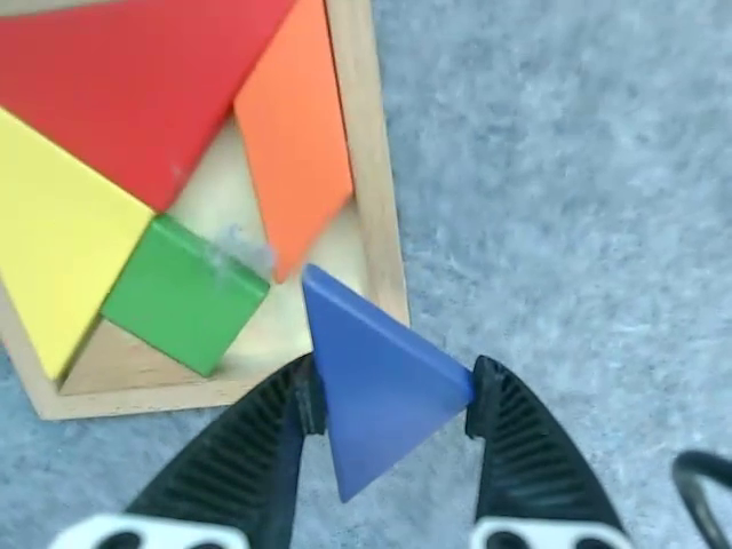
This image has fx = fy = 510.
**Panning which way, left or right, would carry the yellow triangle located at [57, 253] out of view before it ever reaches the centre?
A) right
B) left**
A)

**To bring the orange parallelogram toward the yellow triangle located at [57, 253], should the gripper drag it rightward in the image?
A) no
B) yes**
A)

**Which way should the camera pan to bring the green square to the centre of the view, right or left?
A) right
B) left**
B)

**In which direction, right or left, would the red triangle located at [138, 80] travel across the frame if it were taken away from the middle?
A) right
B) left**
B)

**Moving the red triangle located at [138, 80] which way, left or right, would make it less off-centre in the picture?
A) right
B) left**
A)

